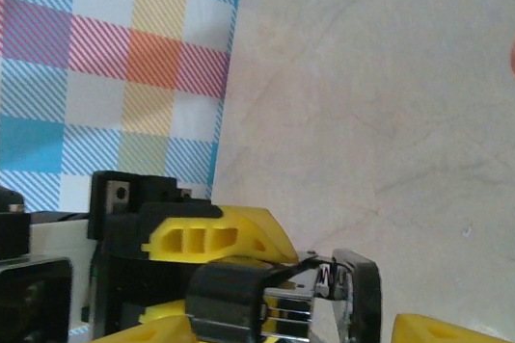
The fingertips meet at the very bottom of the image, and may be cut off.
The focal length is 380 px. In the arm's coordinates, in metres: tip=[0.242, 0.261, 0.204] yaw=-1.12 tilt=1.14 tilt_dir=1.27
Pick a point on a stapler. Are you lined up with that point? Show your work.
Stapler: pixel (269, 306)
Going straight down, the gripper lands at: (367, 325)
Offset right in the picture ≈ -0.028 m
Offset up in the picture ≈ 0.005 m
Picture right, in the arm's axes = (cos(yaw), sin(yaw)) = (cos(-1.12), sin(-1.12)) = (0.436, -0.900)
Picture up, in the arm's axes = (-sin(yaw), cos(yaw)) = (0.900, 0.436)
Move = offset right * picture right + offset up * picture up = -0.028 * (0.436, -0.900) + 0.005 * (0.900, 0.436) = (-0.008, 0.027) m
New position = tip + move = (0.242, 0.261) + (-0.008, 0.027) = (0.234, 0.288) m
Distance to move = sqrt((-0.008)^2 + 0.027^2) = 0.028 m
Lined up (within 0.02 m)? 0.028 >= 0.02, so no
